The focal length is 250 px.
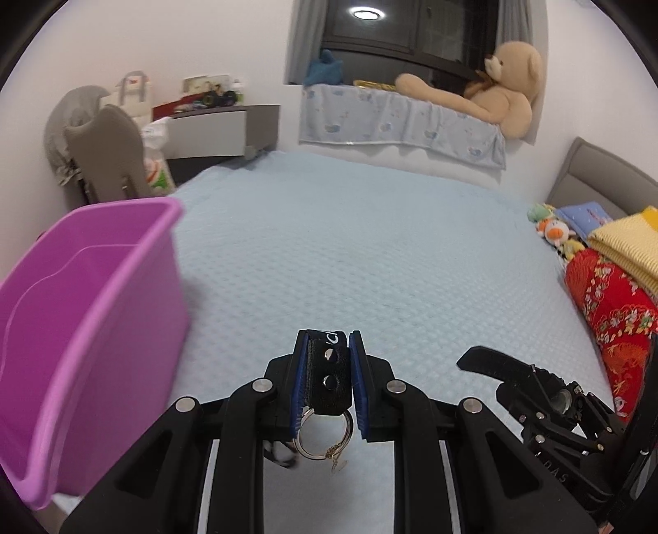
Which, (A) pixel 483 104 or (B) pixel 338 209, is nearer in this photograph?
(B) pixel 338 209

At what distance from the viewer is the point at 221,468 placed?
0.133ft

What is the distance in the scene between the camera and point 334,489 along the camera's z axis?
0.194 meters

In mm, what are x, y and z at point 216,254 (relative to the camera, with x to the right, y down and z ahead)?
(-230, -41, 477)

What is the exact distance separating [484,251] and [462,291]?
0.819ft

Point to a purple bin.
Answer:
(82, 321)

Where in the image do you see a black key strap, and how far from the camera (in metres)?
(328, 378), 0.103 metres

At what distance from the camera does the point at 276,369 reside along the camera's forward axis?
0.288 feet

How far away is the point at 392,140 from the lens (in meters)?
1.135

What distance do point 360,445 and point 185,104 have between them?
4.188 ft

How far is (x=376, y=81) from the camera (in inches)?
58.34

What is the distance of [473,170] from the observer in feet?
3.856

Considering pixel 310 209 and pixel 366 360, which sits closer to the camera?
pixel 366 360

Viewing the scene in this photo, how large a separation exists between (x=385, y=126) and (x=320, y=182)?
57.9 cm

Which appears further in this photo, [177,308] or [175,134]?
[175,134]

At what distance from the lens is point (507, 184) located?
1175mm

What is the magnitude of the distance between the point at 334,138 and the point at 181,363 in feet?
4.015

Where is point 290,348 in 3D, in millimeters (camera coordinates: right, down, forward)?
(-54, 101, 335)

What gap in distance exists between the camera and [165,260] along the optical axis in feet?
0.816
